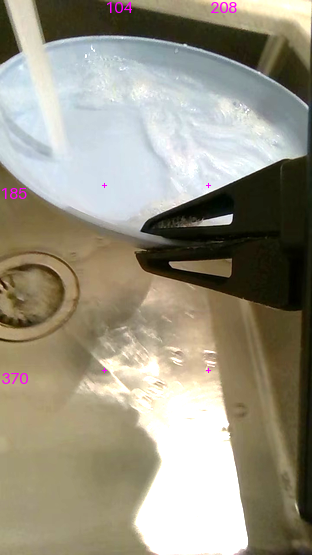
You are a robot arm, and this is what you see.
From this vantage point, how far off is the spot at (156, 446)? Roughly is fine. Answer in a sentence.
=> That's 24 centimeters.
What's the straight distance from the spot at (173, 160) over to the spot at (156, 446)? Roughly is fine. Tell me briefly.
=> About 23 centimeters apart.
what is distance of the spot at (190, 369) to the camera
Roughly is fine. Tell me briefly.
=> Approximately 27 centimeters.
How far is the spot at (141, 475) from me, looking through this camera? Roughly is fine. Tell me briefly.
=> 23 centimeters from the camera.
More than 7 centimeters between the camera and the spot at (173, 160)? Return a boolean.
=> true
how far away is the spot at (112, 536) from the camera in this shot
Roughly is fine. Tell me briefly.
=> Roughly 21 centimeters.
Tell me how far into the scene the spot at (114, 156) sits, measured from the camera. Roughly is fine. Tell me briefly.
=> About 16 centimeters from the camera.
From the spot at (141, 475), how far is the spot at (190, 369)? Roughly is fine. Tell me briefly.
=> About 10 centimeters.
